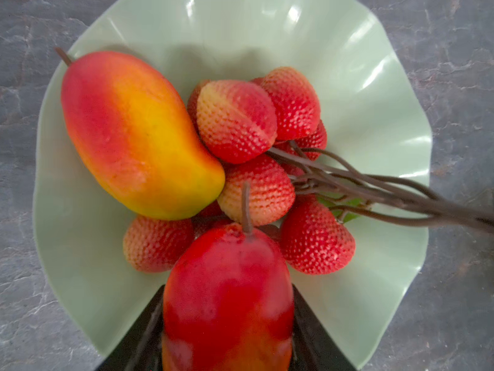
Looking at the picture, what's the actual width of the red-and-yellow mango-shaped fruit at pixel 143,153? Reply in plain English.
Answer: The real width of the red-and-yellow mango-shaped fruit at pixel 143,153 is roughly 4.7 cm.
What is the distance between the camera and the red-and-yellow mango-shaped fruit at pixel 143,153? Reply in plain English.
Answer: The red-and-yellow mango-shaped fruit at pixel 143,153 has a depth from the camera of 7.8 cm.
